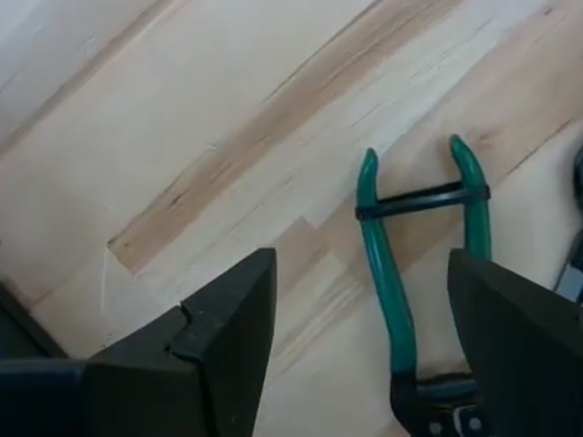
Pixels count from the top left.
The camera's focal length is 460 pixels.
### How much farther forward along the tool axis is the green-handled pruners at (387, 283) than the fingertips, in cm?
5.2 cm forward.

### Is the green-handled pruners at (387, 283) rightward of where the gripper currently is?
Yes.

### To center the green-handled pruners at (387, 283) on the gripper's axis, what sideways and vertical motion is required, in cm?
1.4 cm right and 3.6 cm down.

